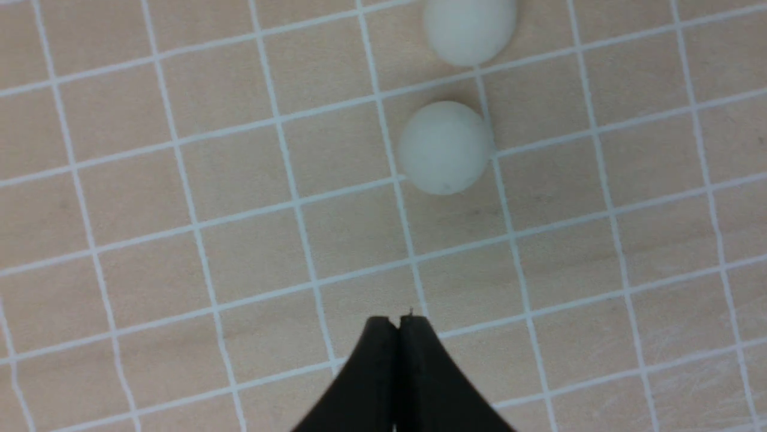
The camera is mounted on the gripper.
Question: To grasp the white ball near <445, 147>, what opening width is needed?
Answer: about 3.7cm

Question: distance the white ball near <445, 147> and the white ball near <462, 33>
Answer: about 4.7cm

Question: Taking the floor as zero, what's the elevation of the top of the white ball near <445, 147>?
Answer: about 3.6cm

